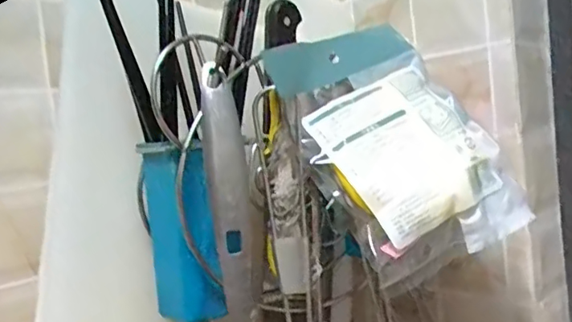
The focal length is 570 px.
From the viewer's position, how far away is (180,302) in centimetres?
38.7

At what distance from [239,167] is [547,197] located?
0.989 feet

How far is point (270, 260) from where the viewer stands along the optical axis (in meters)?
0.397

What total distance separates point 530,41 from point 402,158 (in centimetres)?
20.8

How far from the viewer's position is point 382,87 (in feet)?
1.333

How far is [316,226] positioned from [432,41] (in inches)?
8.50

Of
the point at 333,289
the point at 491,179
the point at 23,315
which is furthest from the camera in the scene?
the point at 333,289

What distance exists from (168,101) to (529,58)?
0.314m

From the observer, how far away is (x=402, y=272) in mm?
356

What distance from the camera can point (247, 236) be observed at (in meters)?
0.362

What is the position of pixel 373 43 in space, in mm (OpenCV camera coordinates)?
(68, -91, 441)

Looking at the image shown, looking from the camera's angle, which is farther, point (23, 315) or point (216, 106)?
point (23, 315)

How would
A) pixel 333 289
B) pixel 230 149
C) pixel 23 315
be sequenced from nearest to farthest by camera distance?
pixel 230 149
pixel 23 315
pixel 333 289

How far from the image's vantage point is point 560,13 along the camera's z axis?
19.95 inches

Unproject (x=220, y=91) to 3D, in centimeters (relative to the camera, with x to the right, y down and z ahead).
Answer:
(-4.3, -4.6, 37.3)

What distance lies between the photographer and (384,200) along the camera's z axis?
0.359 m

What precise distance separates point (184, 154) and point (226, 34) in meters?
0.090

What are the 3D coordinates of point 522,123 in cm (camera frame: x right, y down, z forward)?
(19.8, -3.1, 47.7)

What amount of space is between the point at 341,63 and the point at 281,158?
0.295 ft

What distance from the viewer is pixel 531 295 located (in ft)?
1.575

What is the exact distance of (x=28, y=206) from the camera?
1.493 ft

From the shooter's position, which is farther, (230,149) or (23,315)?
(23,315)

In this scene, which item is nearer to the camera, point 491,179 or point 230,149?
point 230,149
